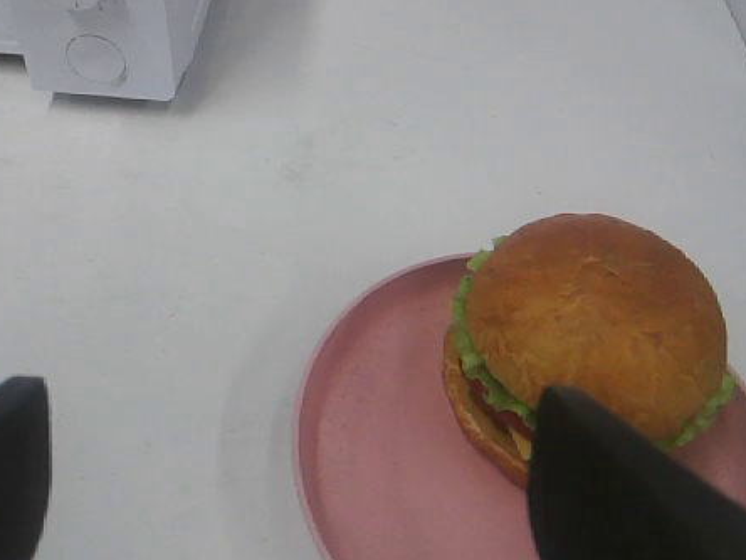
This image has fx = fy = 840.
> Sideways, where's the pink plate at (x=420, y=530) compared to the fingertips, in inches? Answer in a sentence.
Lining my fingers up with the pink plate at (x=420, y=530) takes a sideways move of 2.2 in right.
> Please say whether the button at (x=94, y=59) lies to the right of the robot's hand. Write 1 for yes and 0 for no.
0
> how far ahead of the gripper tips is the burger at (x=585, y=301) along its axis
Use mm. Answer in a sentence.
The gripper's remaining advance to be level with the burger at (x=585, y=301) is 184 mm.
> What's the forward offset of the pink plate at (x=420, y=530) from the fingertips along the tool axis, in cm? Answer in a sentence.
In the gripper's forward direction, the gap from the tips to the pink plate at (x=420, y=530) measures 18.5 cm.
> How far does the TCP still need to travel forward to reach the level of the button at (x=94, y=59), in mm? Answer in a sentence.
Looking down the gripper's axis, the fingertips are behind the button at (x=94, y=59) by 419 mm.
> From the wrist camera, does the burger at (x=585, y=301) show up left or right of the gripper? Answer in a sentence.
Relative to the end effector, the burger at (x=585, y=301) falls on the right.
